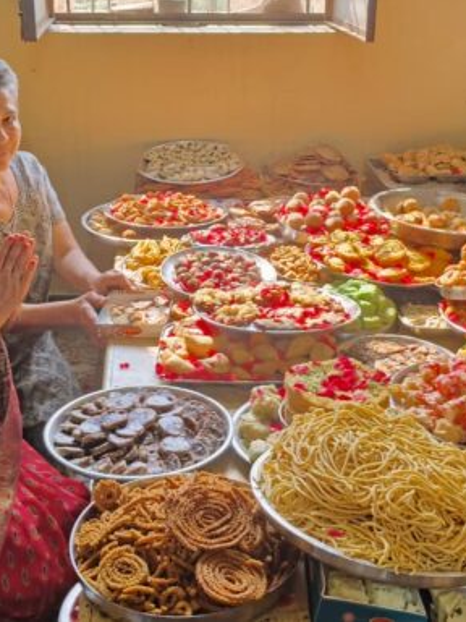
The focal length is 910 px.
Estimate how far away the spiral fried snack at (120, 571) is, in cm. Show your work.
Endpoints: (97, 571), (149, 571)
Real size ≈ 12.2 cm
Apparent size = 149 - 97 = 52 px
Depth = focal length · real size / apparent size = 910 · 12.2 / 52 = 213.5 cm
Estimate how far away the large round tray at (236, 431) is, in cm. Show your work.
Endpoints: (240, 405), (247, 466)
Real size ≈ 18.0 cm
Apparent size = √((247 - 240)² + (466 - 405)²) = 61 px
Depth = focal length · real size / apparent size = 910 · 18.0 / 61 = 268.5 cm
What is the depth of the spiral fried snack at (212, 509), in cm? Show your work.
Endpoints: (166, 514), (258, 515)
Real size ≈ 22.4 cm
Apparent size = √((258 - 166)² + (515 - 514)²) = 92 px
Depth = focal length · real size / apparent size = 910 · 22.4 / 92 = 221.6 cm
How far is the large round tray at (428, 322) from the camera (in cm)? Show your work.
Endpoints: (399, 323), (451, 326)
Real size ≈ 19.4 cm
Apparent size = √((451 - 399)² + (326 - 323)²) = 52 px
Depth = focal length · real size / apparent size = 910 · 19.4 / 52 = 339.5 cm
